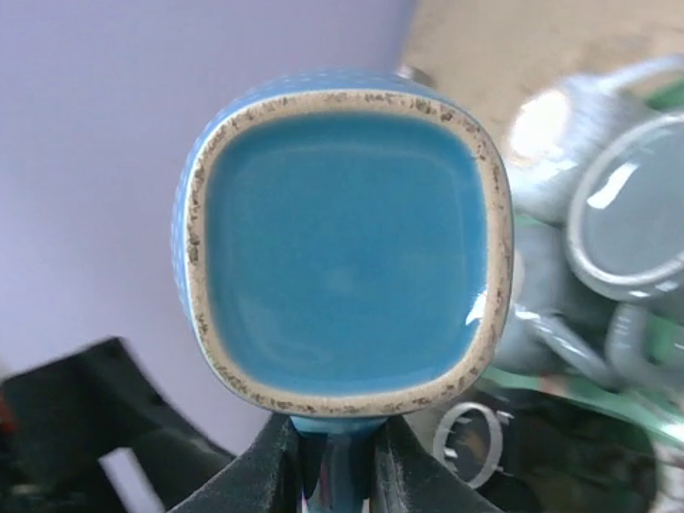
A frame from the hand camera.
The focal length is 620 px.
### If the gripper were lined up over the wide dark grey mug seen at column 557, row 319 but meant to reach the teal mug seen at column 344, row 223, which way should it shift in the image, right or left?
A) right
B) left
B

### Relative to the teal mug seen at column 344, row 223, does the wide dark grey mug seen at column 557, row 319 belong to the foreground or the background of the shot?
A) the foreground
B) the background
B

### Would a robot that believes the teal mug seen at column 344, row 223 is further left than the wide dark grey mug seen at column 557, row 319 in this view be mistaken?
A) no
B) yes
A

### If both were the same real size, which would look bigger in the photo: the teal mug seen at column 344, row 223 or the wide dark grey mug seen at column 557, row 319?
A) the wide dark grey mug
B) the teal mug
B

